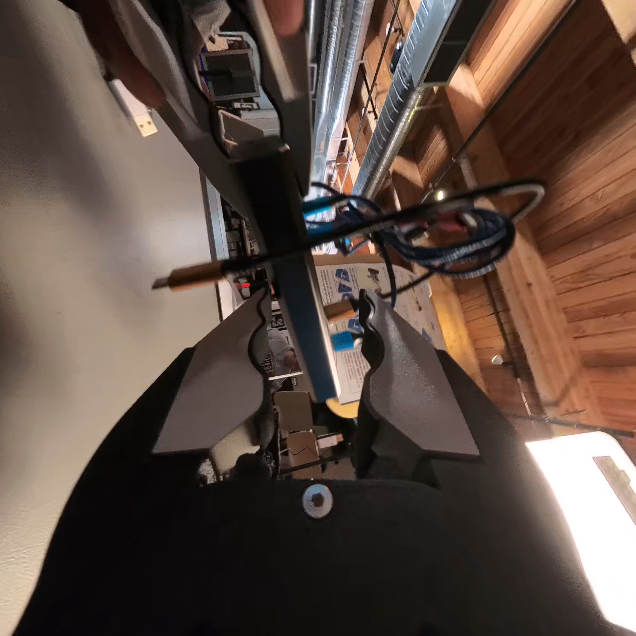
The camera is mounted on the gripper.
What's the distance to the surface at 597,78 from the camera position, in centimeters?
187.5cm
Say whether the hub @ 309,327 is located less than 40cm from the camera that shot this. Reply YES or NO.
YES
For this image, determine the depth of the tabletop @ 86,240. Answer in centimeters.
12.2cm
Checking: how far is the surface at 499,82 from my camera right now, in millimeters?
2595mm
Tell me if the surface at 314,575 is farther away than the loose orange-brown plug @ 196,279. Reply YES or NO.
NO
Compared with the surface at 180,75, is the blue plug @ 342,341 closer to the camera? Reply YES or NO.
NO
